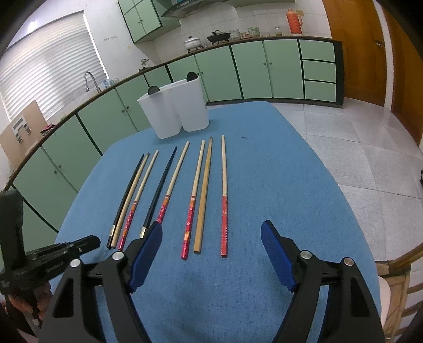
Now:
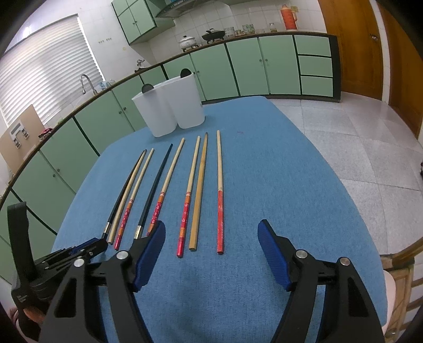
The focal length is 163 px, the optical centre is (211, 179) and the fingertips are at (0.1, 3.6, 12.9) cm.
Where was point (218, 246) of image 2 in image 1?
[222, 249]
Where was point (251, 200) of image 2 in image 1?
[255, 205]
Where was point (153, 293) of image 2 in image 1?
[157, 294]
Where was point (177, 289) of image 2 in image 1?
[182, 290]
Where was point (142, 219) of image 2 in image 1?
[147, 221]
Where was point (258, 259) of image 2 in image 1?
[260, 263]
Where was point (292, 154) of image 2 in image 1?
[294, 162]
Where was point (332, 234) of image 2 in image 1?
[332, 241]
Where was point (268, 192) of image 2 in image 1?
[272, 198]
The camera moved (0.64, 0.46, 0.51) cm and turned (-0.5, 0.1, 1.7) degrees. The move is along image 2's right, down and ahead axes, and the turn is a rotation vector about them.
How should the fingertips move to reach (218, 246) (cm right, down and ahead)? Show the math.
Same point in image 1: (222, 249)
Lens distortion: small
With the camera's turn undone = (222, 249) rotated by (0.5, -0.1, -1.7) degrees = (224, 247)
Disparity in x = 224 − 218 = 6 px, too small to triangulate
Depth ≈ 15.4 cm
Right of the camera ≈ 0.7 cm
Down from the camera ≈ 6.7 cm
Offset = (right, down, depth) − fingertips = (0.7, 6.7, 15.4) − (0.1, 3.6, 12.9) = (0.6, 3.1, 2.5) cm
Between the fingers? no
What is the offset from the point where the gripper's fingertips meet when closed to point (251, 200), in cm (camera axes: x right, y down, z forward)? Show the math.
Same point in image 1: (255, 205)
Lens distortion: small
With the camera's turn undone = (255, 205) rotated by (0.5, -0.1, -1.7) degrees = (255, 202)
Disparity in x = 255 − 251 = 4 px, too small to triangulate
Depth ≈ 18.7 cm
Right of the camera = (x − centre x) × depth ÷ focal length = (251 − 211) × 18.7 ÷ 163 = 4.6 cm
Down from the camera = (y − centre y) × depth ÷ focal length = (200 − 179) × 18.7 ÷ 163 = 2.4 cm
Offset = (right, down, depth) − fingertips = (4.6, 2.4, 18.7) − (0.1, 3.6, 12.9) = (4.5, -1.2, 5.8) cm
Between the fingers? no
